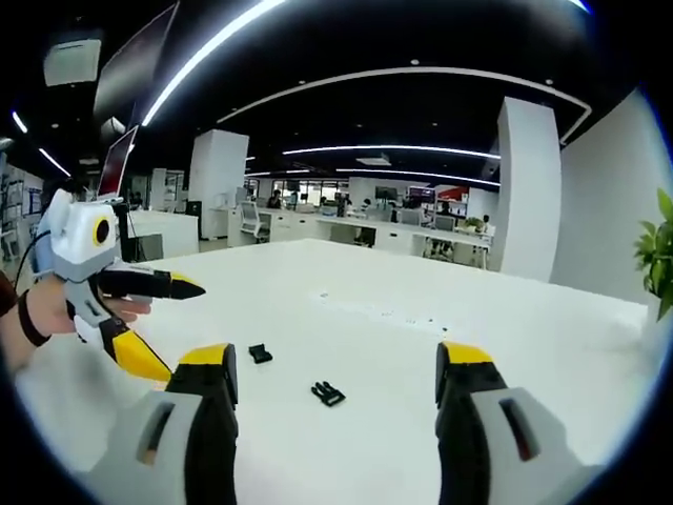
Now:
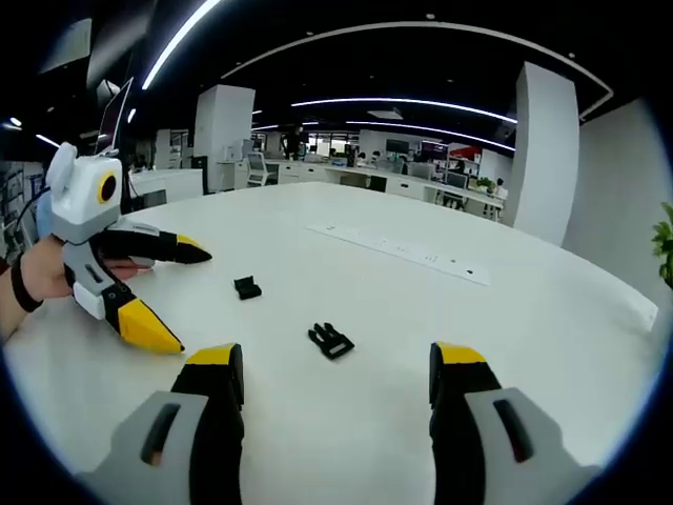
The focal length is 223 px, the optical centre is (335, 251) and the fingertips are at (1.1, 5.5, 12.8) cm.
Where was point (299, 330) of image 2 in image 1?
[303, 387]
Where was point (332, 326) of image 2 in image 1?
[329, 384]
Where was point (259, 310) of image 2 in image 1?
[270, 372]
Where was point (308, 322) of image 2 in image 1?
[311, 381]
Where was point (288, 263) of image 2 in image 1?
[288, 332]
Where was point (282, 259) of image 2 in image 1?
[282, 327]
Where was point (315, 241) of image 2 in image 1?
[310, 310]
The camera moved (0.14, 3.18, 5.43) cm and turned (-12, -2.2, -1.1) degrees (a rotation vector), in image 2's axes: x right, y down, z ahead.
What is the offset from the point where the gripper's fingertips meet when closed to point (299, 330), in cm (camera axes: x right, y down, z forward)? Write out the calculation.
Same point in image 1: (303, 387)
Lens distortion: too large to triangulate
Depth by eye: about 15.1 cm
Right of the camera: about -2.6 cm
Down from the camera: about 5.7 cm
Offset = (right, down, depth) - fingertips = (-2.6, 5.7, 15.1) - (1.1, 5.5, 12.8) = (-3.7, 0.2, 2.3) cm
Between the fingers? no
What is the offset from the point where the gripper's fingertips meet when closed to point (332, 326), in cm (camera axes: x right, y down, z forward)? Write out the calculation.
Same point in image 1: (329, 384)
Lens distortion: too large to triangulate
Depth by eye: about 15.5 cm
Right of the camera: about -0.2 cm
Down from the camera: about 5.5 cm
Offset = (right, down, depth) - fingertips = (-0.2, 5.5, 15.5) - (1.1, 5.5, 12.8) = (-1.3, 0.0, 2.7) cm
Between the fingers? no
